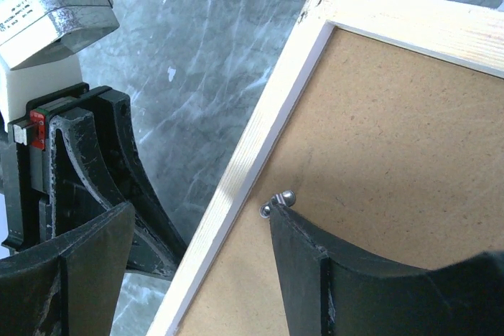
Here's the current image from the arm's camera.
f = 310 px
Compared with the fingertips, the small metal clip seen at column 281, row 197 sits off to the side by four centimetres right.
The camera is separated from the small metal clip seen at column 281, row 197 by fifteen centimetres.
